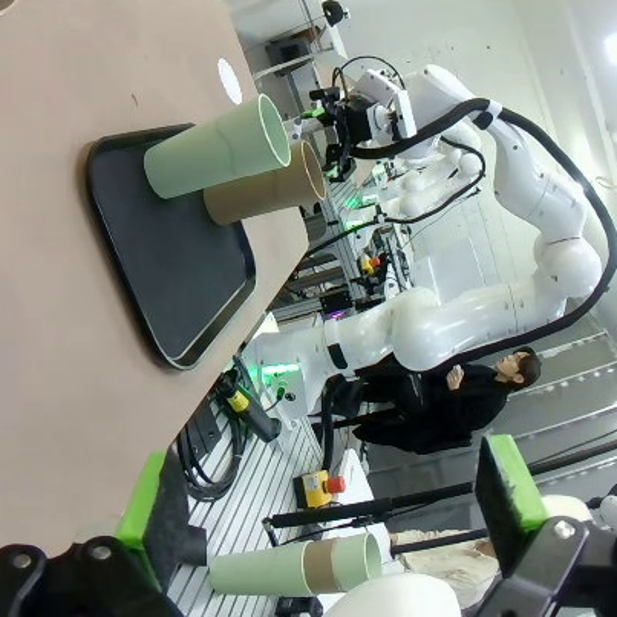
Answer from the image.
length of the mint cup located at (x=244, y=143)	17 centimeters
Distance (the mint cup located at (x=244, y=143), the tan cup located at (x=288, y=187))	15 centimeters
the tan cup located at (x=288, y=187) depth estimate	72 centimeters
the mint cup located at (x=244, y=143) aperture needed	7 centimeters
